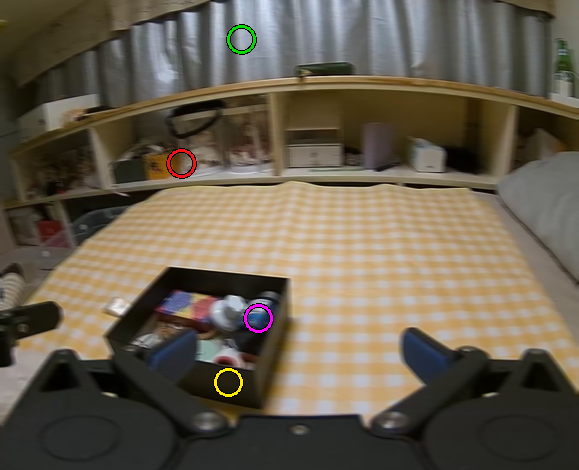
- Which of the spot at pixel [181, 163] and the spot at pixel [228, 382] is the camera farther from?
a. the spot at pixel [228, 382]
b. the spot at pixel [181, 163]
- b.
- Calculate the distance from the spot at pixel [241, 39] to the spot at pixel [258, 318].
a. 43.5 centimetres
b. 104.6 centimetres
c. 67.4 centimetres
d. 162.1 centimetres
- b.
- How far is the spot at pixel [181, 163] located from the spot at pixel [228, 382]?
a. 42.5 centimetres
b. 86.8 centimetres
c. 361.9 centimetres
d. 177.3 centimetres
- b.
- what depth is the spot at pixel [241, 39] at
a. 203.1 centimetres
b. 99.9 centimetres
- b.
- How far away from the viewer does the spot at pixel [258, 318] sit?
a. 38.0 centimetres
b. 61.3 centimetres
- a.
